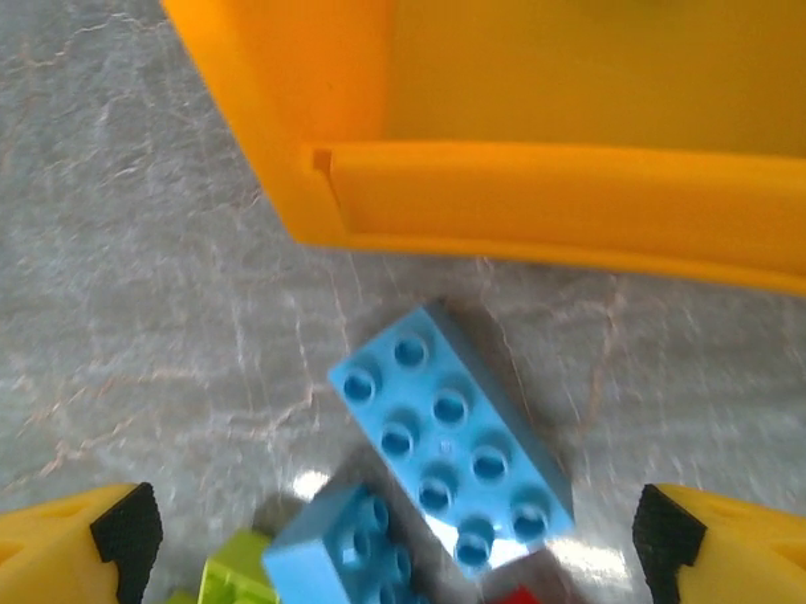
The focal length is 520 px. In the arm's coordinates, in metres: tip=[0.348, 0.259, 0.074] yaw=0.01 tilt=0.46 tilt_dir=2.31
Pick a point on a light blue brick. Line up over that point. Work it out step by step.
Light blue brick: pixel (454, 452)
Spot straight below the gripper: (440, 442)
Offset right in the picture ≈ 0.003 m
Offset up in the picture ≈ -0.002 m
Picture right, in the arm's axes = (cos(yaw), sin(yaw)) = (cos(0.01), sin(0.01)) = (1.000, 0.010)
Picture up, in the arm's axes = (-sin(yaw), cos(yaw)) = (-0.010, 1.000)
Move = offset right * picture right + offset up * picture up = 0.003 * (1.000, 0.010) + (-0.002) * (-0.010, 1.000) = (0.003, -0.002) m
New position = tip + move = (0.348, 0.259) + (0.003, -0.002) = (0.351, 0.257) m
Length of the move = sqrt(0.003^2 + (-0.002)^2) = 0.004 m
Lined up before the move (within 0.02 m)? 0.004 < 0.02, so yes
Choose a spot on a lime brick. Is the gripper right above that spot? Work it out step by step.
Lime brick: pixel (236, 603)
Spot straight below the gripper: (440, 442)
Offset right in the picture ≈ -0.060 m
Offset up in the picture ≈ -0.054 m
Picture right, in the arm's axes = (cos(yaw), sin(yaw)) = (cos(0.01), sin(0.01)) = (1.000, 0.010)
Picture up, in the arm's axes = (-sin(yaw), cos(yaw)) = (-0.010, 1.000)
Move = offset right * picture right + offset up * picture up = -0.060 * (1.000, 0.010) + (-0.054) * (-0.010, 1.000) = (-0.059, -0.055) m
New position = tip + move = (0.348, 0.259) + (-0.059, -0.055) = (0.289, 0.204) m
Length of the move = sqrt((-0.059)^2 + (-0.055)^2) = 0.081 m
Lined up (within 0.02 m)? 0.081 >= 0.02, so no
